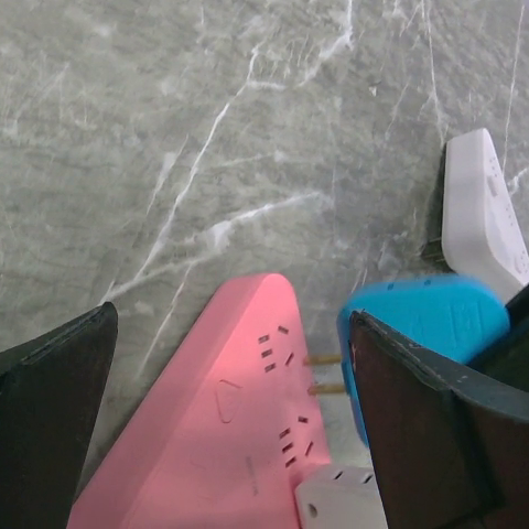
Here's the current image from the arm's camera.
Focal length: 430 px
Operator: Give the white plug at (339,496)'s coordinates in the camera frame, in metres, with axes x right, y down, z forward.
Robot: (0.035, 0.088, 0.165)
Operator: Give the white adapter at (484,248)'s location relative to the fingertip point as (x, y, z) in metres; axes follow the camera with x right, y down, z forward.
Robot: (0.163, -0.030, 0.137)
